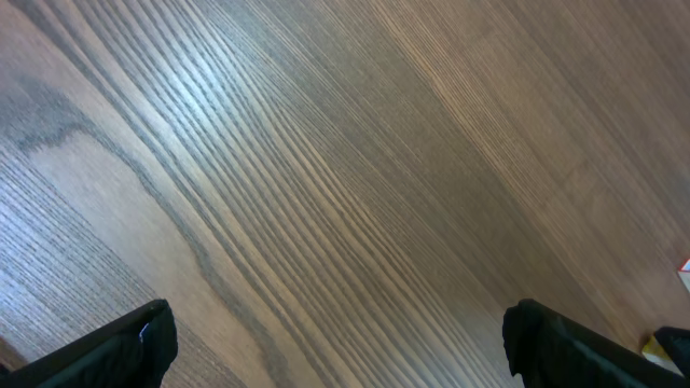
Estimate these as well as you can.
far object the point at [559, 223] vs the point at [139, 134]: point at [559, 223]
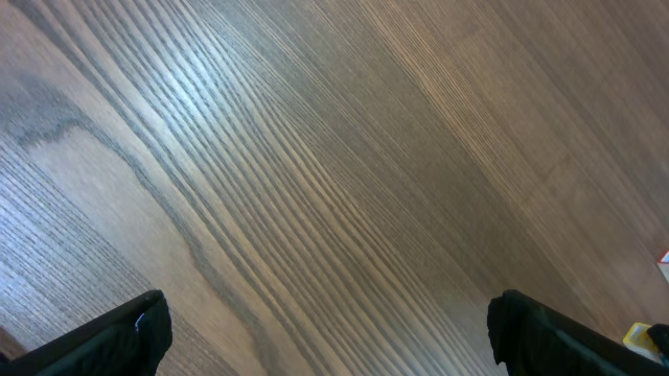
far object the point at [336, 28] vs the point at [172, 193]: point at [336, 28]
